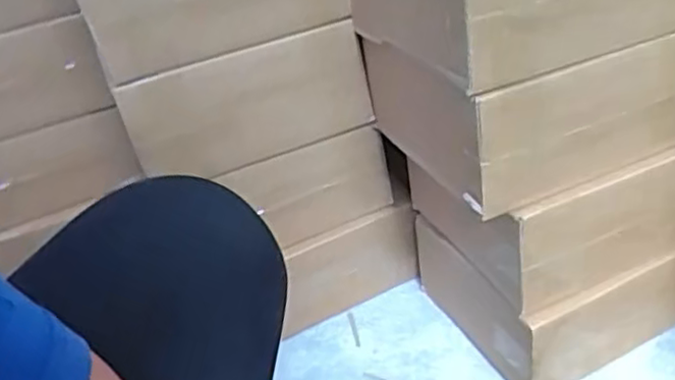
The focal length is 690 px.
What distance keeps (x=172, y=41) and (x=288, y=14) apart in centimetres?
12.2

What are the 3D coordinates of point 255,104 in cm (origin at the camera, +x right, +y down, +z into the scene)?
(-8.3, -8.7, 71.3)

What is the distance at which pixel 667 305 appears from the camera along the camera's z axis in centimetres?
75.0

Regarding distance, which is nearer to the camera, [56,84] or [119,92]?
[119,92]

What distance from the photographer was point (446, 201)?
2.275ft

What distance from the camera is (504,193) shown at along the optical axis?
1.985 feet

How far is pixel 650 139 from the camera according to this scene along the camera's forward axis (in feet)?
2.066

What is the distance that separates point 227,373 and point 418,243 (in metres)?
0.530

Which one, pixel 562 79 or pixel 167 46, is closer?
pixel 562 79

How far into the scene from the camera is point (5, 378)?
24.5cm

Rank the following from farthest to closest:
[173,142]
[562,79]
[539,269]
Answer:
1. [173,142]
2. [539,269]
3. [562,79]

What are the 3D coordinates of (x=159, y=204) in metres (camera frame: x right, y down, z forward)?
(-0.102, 0.008, 0.408)

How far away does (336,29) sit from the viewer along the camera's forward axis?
2.265 ft

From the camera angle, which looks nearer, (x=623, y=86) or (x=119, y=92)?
(x=623, y=86)

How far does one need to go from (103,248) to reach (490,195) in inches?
13.26

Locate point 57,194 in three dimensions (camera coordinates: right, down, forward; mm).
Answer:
(-369, 5, 947)

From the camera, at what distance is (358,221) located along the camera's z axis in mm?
837

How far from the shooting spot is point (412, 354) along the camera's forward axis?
2.684 feet

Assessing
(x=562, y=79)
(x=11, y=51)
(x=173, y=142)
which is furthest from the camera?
(x=11, y=51)

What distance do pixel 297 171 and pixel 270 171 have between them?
0.032 metres

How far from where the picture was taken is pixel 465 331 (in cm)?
83.3

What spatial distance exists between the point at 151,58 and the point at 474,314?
45.6 cm

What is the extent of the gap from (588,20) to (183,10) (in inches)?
15.61
